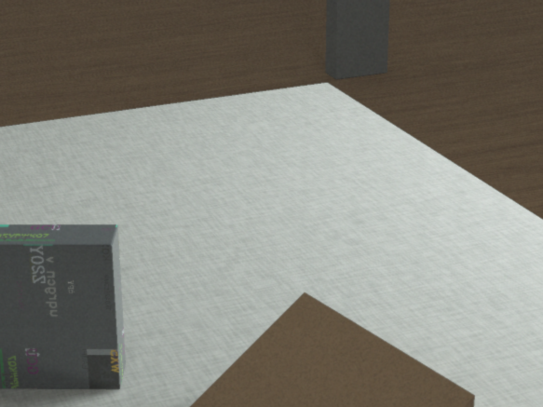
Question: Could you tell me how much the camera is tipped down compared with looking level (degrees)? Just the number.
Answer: 23

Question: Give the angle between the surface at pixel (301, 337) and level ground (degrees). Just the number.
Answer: 31

